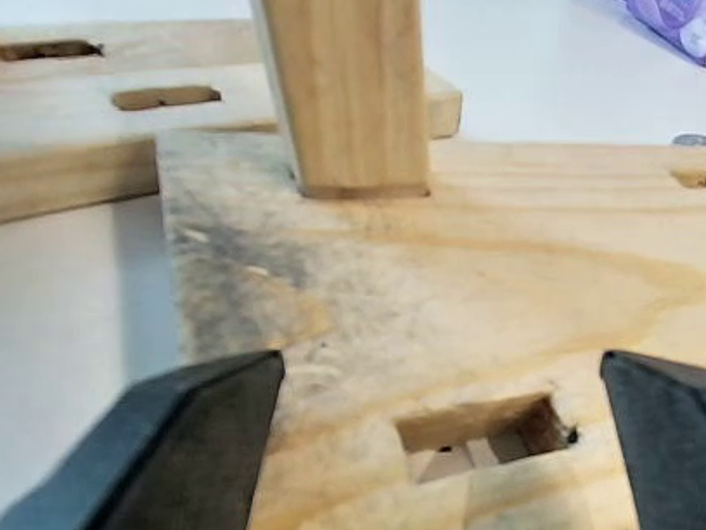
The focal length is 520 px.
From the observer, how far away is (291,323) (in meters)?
0.111

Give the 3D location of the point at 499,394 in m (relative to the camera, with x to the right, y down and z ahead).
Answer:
(0.030, 0.026, 0.102)

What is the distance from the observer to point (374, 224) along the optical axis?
0.462 ft

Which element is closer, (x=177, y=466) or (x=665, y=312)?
(x=177, y=466)

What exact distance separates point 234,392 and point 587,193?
139 mm

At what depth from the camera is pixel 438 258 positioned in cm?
13.3

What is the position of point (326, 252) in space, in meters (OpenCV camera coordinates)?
(-0.006, -0.003, 0.129)

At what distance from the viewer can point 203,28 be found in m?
0.223

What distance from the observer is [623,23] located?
1.551 feet

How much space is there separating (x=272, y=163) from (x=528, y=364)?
90 mm

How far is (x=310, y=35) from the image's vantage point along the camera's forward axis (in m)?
0.125

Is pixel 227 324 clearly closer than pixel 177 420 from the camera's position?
No

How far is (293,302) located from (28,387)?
6.1 centimetres

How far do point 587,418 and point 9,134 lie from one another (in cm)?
15.9

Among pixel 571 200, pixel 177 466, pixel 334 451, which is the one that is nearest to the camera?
pixel 177 466

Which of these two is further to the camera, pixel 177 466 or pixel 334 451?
pixel 334 451

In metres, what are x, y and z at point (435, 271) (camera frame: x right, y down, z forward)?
(0.020, 0.001, 0.130)

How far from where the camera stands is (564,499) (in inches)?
3.37

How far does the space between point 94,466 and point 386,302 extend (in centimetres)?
7.1

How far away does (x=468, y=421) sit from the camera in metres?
0.102

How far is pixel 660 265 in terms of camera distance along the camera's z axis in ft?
0.474

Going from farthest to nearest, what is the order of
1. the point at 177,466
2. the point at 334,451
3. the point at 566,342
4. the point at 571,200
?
the point at 571,200 → the point at 566,342 → the point at 334,451 → the point at 177,466

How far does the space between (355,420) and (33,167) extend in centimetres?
11.4
